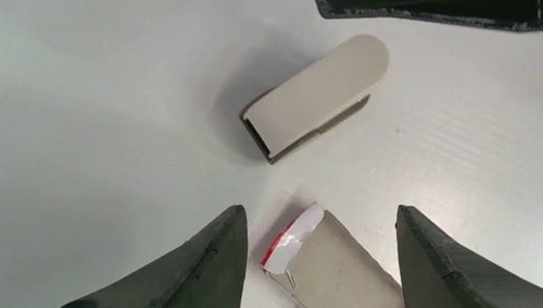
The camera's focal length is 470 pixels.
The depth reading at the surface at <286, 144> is 19.6 cm.
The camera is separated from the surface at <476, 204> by 23.2 cm.
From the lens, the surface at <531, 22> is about 11.8 cm away.
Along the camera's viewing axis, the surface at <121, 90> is 21.5 cm out.
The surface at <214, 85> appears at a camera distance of 22.1 cm.
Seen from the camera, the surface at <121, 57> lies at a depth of 21.7 cm.
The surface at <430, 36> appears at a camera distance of 24.5 cm.
